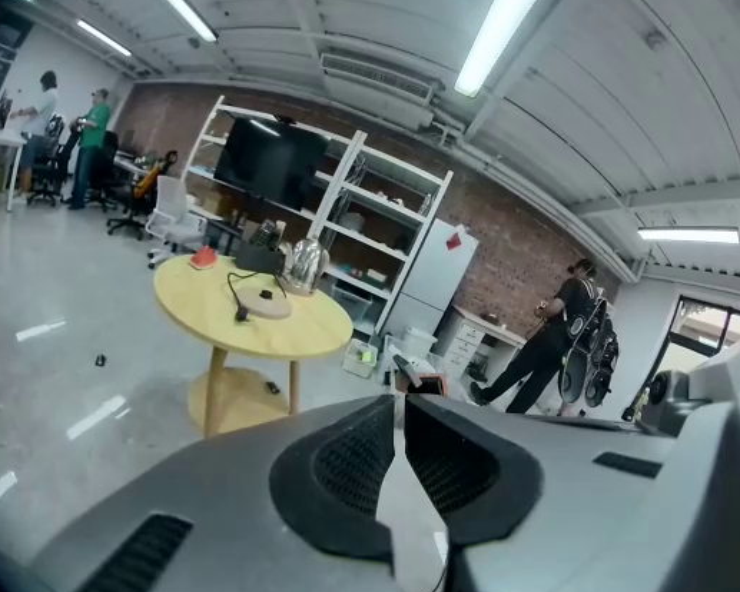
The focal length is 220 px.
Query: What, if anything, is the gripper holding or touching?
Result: The gripper does not appear to be holding anything.
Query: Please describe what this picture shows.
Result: The picture shows a wide-angle view of a workshop or office with a brick wall, in which people stand at either side of the room and a gripper occupies the foreground.
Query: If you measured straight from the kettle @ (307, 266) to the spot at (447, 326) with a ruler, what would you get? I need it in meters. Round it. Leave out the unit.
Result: 2.2
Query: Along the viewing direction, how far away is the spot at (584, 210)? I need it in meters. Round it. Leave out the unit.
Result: 2.0
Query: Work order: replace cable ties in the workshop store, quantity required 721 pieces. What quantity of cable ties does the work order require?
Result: 721 pieces
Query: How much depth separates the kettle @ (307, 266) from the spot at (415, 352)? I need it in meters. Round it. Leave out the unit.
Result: 1.3
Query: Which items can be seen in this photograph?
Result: In view are a round wooden table, a metallic kettle, white shelving, a large screen, a refrigerator, office chairs, desks and several people.
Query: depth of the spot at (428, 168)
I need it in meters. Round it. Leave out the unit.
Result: 2.5
